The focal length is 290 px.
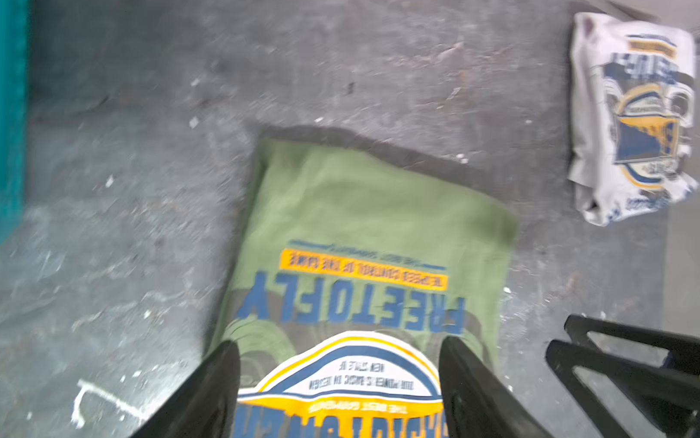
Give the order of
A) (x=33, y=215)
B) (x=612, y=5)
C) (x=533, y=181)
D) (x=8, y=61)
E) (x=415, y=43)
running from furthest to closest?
1. (x=612, y=5)
2. (x=533, y=181)
3. (x=415, y=43)
4. (x=33, y=215)
5. (x=8, y=61)

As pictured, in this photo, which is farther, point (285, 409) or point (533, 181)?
point (533, 181)

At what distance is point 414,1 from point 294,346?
286 mm

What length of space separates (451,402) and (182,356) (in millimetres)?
178

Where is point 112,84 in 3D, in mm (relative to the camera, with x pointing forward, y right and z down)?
(163, -142, -75)

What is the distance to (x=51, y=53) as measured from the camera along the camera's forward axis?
0.489ft

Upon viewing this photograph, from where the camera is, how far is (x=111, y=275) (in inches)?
6.78

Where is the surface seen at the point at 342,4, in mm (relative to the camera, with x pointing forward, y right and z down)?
(222, -6, -162)

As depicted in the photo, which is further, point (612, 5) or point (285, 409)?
point (612, 5)

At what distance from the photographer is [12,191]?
0.144 m

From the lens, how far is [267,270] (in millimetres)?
197

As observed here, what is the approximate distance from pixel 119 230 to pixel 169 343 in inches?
2.94

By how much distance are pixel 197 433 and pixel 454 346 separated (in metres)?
0.074

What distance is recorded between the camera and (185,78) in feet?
0.587

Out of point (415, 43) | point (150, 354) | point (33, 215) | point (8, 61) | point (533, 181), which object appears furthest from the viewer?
point (533, 181)

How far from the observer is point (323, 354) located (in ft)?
0.679

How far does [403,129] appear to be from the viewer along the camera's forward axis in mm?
258

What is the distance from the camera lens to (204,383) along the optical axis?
75mm

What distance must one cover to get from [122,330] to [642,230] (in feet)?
2.171

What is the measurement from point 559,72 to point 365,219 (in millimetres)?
324

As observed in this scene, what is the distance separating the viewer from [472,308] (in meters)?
0.278

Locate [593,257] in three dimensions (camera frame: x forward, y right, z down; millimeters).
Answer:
(409, 329, 47)

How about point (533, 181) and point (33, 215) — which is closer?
point (33, 215)
